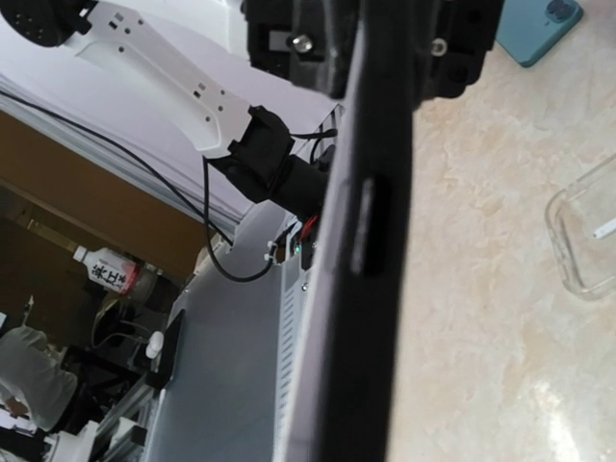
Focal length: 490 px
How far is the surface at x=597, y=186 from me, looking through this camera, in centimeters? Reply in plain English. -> Around 27.0cm.
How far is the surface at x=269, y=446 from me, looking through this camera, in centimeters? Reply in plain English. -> Around 43.4cm.
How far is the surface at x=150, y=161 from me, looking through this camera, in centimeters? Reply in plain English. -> Around 82.2cm.
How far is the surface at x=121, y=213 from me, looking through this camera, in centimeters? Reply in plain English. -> Around 169.7cm.
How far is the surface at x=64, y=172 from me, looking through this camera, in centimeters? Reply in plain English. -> Around 162.7cm.
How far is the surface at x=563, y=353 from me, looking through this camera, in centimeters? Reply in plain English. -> Around 23.9cm.
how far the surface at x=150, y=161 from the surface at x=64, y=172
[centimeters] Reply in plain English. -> About 99.6cm, straight-line.
